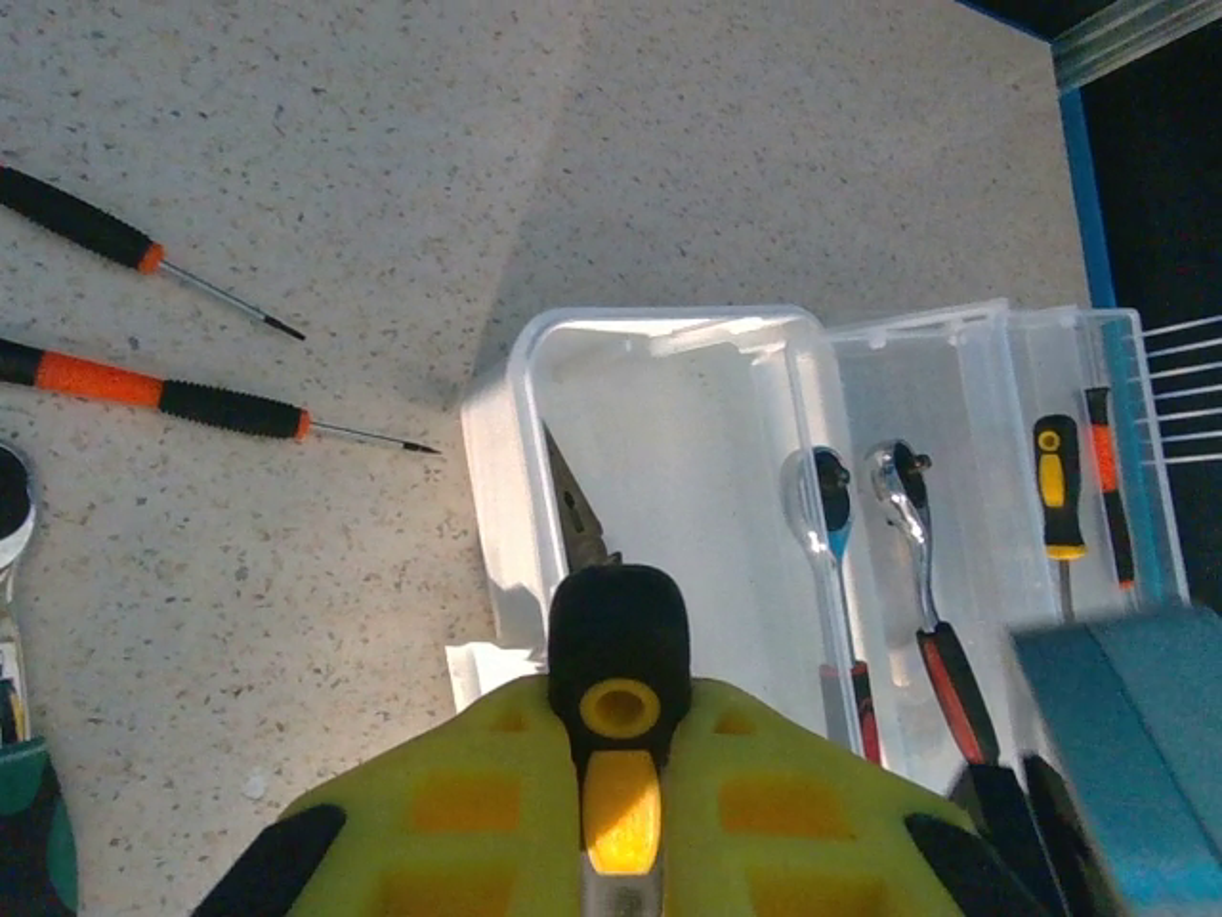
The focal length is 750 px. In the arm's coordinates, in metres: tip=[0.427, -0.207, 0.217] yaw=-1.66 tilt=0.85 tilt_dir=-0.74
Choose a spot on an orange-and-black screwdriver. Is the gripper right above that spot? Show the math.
Orange-and-black screwdriver: pixel (252, 415)
Where the gripper would land: (295, 635)
Error right in the picture ~ -0.021 m
Error up in the picture ~ 0.074 m
Picture right, in the arm's axes = (cos(yaw), sin(yaw)) = (cos(-1.66), sin(-1.66)) = (-0.089, -0.996)
Picture up, in the arm's axes = (-sin(yaw), cos(yaw)) = (0.996, -0.089)
Move = error right * picture right + error up * picture up = -0.021 * (-0.089, -0.996) + 0.074 * (0.996, -0.089) = (0.076, 0.014) m
Target = tip + move = (0.427, -0.207) + (0.076, 0.014) = (0.503, -0.193) m
Length of the move = sqrt(0.076**2 + 0.014**2) = 0.077 m
Lined up (within 0.02 m)? 0.077 >= 0.02, so no
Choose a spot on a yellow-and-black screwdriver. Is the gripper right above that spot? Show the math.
Yellow-and-black screwdriver: pixel (1058, 467)
Where the gripper would land: (295, 635)
Error right in the picture ~ 0.273 m
Error up in the picture ~ 0.067 m
Picture right, in the arm's axes = (cos(yaw), sin(yaw)) = (cos(-1.66), sin(-1.66)) = (-0.089, -0.996)
Picture up, in the arm's axes = (-sin(yaw), cos(yaw)) = (0.996, -0.089)
Move = error right * picture right + error up * picture up = 0.273 * (-0.089, -0.996) + 0.067 * (0.996, -0.089) = (0.042, -0.278) m
Target = tip + move = (0.427, -0.207) + (0.042, -0.278) = (0.469, -0.485) m
Length of the move = sqrt(0.042**2 + (-0.278)**2) = 0.281 m
Lined up (within 0.02 m)? 0.281 >= 0.02, so no
